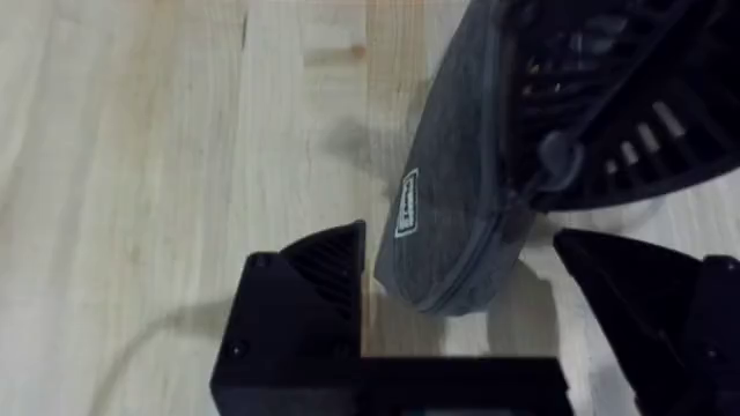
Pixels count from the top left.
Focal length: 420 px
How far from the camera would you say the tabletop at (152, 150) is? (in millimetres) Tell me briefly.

From the lens, the tabletop at (152, 150) is about 283 millimetres away.

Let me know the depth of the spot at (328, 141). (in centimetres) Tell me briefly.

Seen from the camera, the spot at (328, 141) lies at a depth of 29.4 centimetres.

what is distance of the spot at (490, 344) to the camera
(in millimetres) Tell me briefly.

The camera sees the spot at (490, 344) at a depth of 265 millimetres.

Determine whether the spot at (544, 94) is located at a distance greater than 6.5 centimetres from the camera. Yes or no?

yes

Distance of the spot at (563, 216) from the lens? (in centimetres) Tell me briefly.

The camera is separated from the spot at (563, 216) by 29.2 centimetres.

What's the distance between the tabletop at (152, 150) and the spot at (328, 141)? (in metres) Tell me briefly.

The estimated distance from the spot at (328, 141) to the tabletop at (152, 150) is 0.119 metres.

